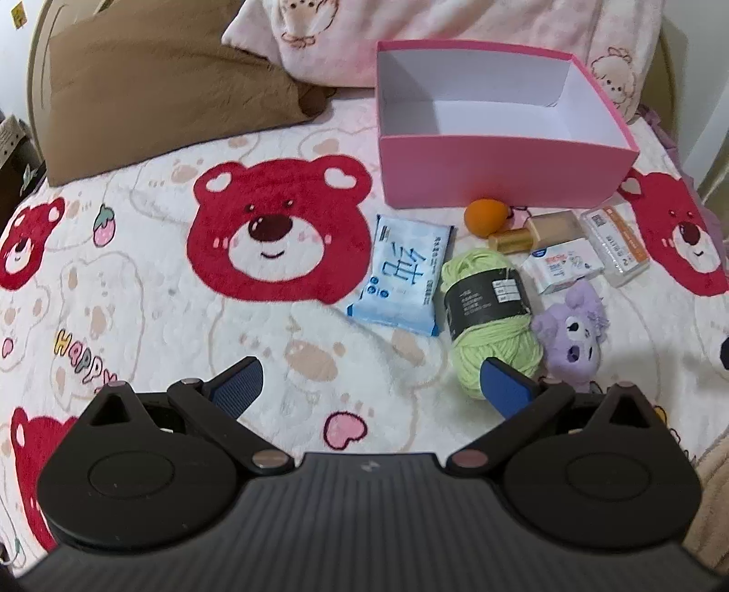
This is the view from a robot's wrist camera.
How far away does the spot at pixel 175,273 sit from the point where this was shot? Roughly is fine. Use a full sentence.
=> In camera coordinates, the spot at pixel 175,273 has a depth of 36 centimeters.
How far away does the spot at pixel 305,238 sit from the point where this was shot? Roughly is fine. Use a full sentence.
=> In camera coordinates, the spot at pixel 305,238 has a depth of 37 centimeters.
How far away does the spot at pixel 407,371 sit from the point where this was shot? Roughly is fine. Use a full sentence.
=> In camera coordinates, the spot at pixel 407,371 has a depth of 29 centimeters.
